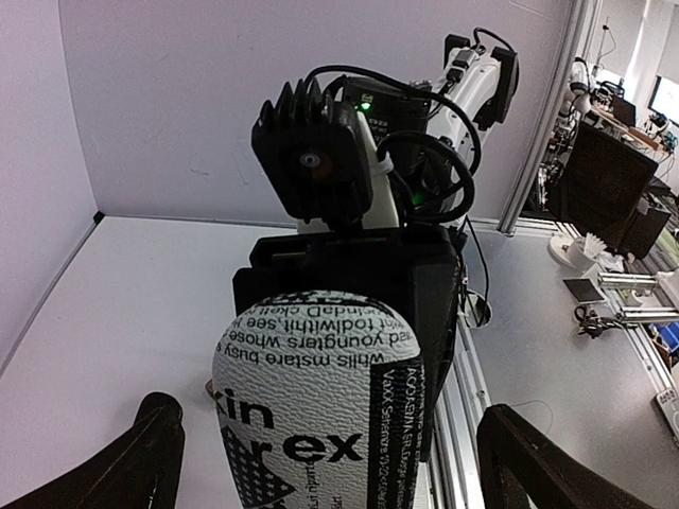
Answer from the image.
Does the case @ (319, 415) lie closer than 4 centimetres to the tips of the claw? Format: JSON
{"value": true}
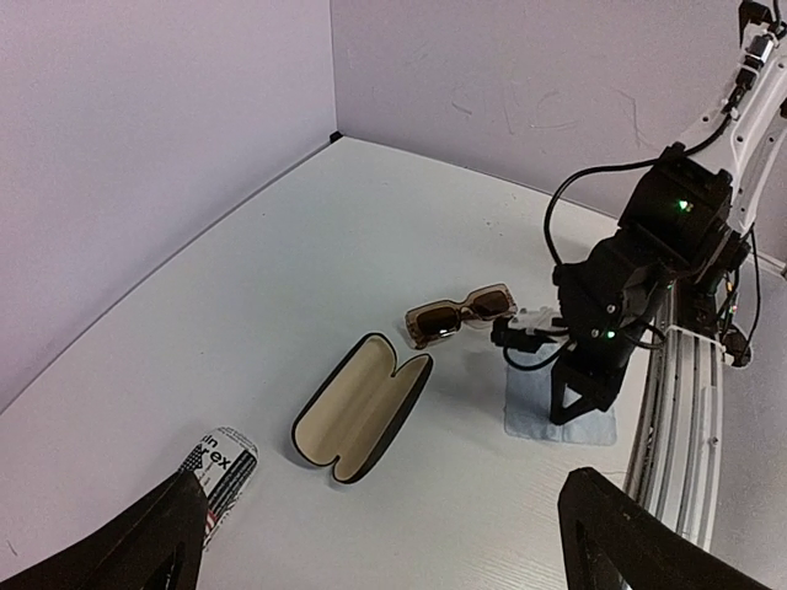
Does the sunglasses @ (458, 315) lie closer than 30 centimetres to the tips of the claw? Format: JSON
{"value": false}
